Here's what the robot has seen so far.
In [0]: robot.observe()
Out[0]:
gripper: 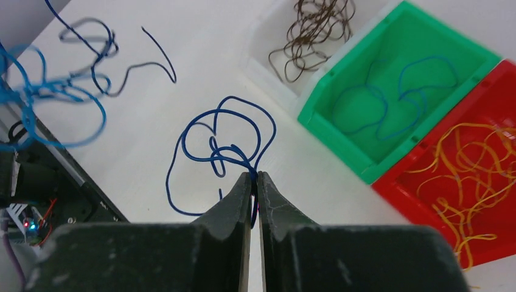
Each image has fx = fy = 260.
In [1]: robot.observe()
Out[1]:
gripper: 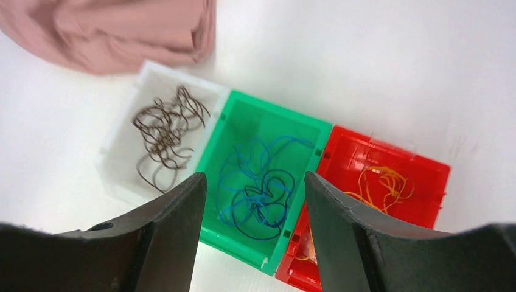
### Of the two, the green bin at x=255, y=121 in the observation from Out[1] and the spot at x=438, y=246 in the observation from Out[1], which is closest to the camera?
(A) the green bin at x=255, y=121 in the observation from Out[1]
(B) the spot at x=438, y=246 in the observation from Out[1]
B

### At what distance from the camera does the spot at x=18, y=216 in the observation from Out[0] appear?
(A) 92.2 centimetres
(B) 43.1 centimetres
B

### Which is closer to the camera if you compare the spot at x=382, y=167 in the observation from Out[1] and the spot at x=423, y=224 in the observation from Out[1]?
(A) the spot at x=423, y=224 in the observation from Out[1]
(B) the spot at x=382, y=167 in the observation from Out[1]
A

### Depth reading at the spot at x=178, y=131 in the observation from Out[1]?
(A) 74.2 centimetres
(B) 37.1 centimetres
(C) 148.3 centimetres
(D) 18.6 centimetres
B

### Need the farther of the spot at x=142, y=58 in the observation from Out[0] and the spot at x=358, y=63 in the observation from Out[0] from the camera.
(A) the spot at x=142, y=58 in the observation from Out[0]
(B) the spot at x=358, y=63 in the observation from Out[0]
A

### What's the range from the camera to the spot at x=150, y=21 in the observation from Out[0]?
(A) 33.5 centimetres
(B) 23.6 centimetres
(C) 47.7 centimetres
C

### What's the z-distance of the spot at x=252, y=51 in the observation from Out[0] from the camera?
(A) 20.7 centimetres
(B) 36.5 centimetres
B

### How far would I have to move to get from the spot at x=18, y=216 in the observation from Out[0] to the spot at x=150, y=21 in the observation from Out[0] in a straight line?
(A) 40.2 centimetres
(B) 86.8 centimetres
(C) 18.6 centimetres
A

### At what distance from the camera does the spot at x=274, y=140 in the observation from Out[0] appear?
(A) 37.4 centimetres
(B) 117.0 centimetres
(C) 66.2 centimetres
A

